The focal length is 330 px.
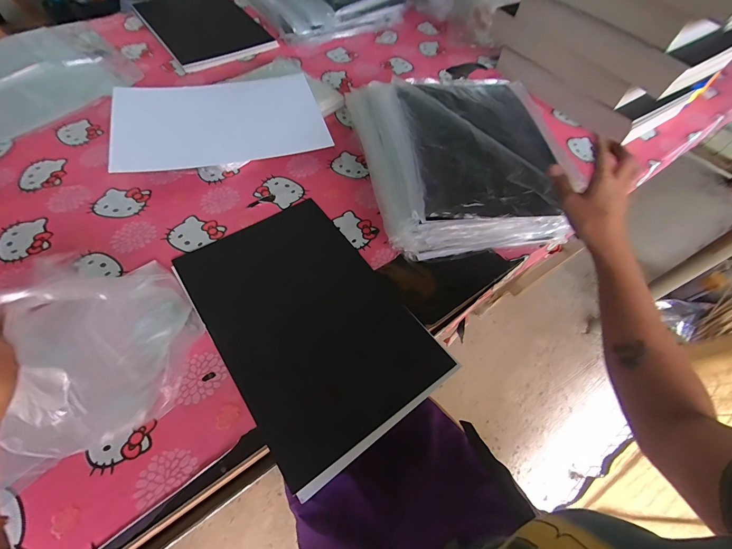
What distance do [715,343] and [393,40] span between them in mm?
1509

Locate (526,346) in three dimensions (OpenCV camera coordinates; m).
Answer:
(0.709, 0.319, 1.463)

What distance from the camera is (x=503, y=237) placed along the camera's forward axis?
21.86 inches

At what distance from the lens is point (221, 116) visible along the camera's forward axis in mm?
635

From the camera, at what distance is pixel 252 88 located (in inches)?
26.23

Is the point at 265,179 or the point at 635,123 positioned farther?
the point at 635,123

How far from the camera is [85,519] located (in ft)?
1.150

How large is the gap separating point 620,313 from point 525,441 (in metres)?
1.083

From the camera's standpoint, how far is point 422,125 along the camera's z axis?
1.935ft

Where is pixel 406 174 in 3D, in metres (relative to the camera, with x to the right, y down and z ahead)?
(0.067, -0.164, 0.541)

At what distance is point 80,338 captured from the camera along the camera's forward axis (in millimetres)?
437

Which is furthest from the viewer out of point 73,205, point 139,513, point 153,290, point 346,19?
point 346,19

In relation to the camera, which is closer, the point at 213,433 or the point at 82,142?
the point at 213,433

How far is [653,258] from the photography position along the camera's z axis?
1.717m

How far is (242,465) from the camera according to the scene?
38.4 cm

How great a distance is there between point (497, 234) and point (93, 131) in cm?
82.6

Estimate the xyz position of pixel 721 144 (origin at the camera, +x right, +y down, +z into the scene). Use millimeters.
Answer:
(1726, -632, 1605)

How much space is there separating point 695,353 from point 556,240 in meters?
1.130

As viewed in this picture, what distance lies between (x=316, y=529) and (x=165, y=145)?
0.677 m

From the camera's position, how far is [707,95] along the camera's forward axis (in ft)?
3.327

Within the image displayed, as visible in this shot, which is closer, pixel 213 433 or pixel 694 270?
pixel 213 433

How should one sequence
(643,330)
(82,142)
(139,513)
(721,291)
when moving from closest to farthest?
1. (139,513)
2. (643,330)
3. (82,142)
4. (721,291)

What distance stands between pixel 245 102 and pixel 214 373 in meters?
0.515
